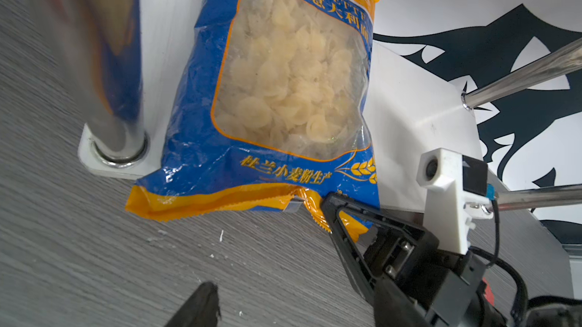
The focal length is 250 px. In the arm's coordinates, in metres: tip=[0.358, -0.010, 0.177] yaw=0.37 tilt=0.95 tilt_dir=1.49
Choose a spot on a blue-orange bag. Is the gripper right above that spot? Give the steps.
Blue-orange bag: at (275, 92)
Going straight down, the gripper lands at: (197, 272)
Error right in the image ~ 0.017 m
Error up in the image ~ 0.118 m
Image right, in the arm's axes = (cos(yaw), sin(yaw)) = (cos(0.37), sin(0.37)) = (0.932, 0.362)
Image up, in the arm's axes = (-sin(yaw), cos(yaw)) = (-0.362, 0.932)
Move = error right * image right + error up * image up = 0.017 * (0.932, 0.362) + 0.118 * (-0.362, 0.932) = (-0.027, 0.116) m
Target = tip + move = (0.358, -0.010) + (-0.027, 0.116) = (0.331, 0.106) m
Length of the move = sqrt((-0.027)**2 + 0.116**2) = 0.119 m
Lined up (within 0.02 m)? 0.119 >= 0.02, so no
